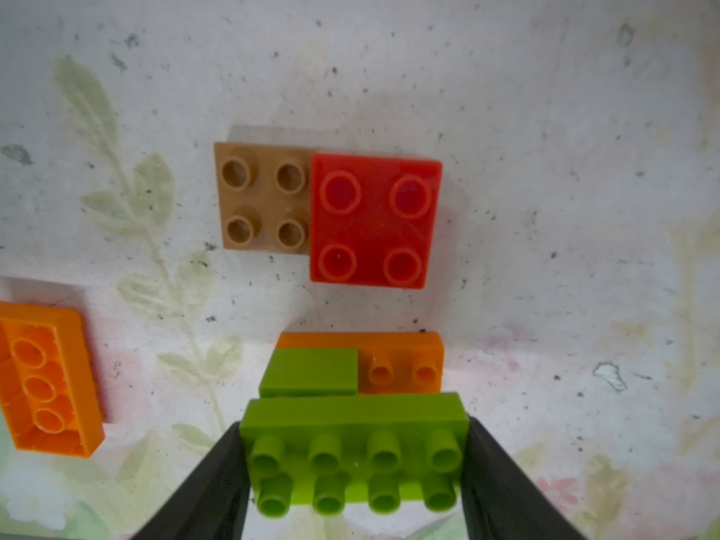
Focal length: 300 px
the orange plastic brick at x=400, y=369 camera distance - 116 millimeters
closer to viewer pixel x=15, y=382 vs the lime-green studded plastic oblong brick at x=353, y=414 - The lime-green studded plastic oblong brick at x=353, y=414
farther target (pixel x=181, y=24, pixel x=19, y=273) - Pixel x=19, y=273
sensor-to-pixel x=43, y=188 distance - 101 millimeters
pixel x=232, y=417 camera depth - 138 millimeters
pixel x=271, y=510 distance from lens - 87 millimeters
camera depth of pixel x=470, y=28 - 86 millimeters
